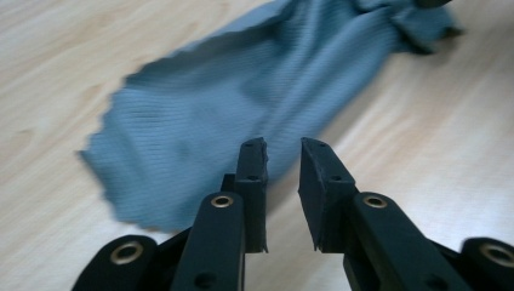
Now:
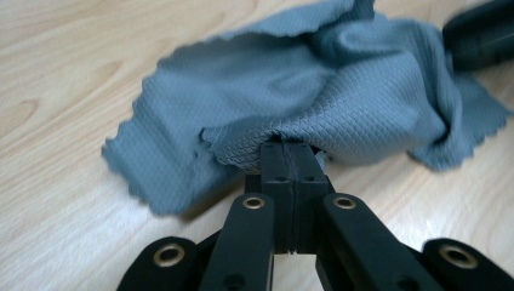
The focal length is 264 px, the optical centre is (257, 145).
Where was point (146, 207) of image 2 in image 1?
[120, 219]
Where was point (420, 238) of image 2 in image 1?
hidden
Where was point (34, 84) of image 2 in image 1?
[28, 115]
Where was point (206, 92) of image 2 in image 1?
[173, 105]
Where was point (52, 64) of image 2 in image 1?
[43, 96]
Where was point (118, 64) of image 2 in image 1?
[98, 88]
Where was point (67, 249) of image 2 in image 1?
[55, 260]
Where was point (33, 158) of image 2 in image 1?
[28, 182]
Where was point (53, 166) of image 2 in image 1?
[44, 188]
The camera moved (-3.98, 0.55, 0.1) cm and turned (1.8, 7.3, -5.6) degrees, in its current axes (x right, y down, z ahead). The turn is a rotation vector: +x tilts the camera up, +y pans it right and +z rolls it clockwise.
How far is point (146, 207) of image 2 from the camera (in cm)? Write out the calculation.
Match in image 1: (120, 219)
Lens distortion: small
With the camera's turn undone = (120, 219) rotated by (-1.8, -7.3, 5.6) degrees = (65, 218)
Disparity in x = 65 - 146 = -81 px
Pixels from centre = 65 - 257 = -192 px
Depth = (focal length * move right - pixels from centre * move ahead) / disparity = (264 * (-3.98) - (-192) * 0.1) / (-81) = (-1050.72 - (-19.2)) / (-81) = -1031.52 / (-81) = 12.7 cm
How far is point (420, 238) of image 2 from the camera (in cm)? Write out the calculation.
Match in image 1: hidden, so can't triangulate
Depth: about 13.5 cm
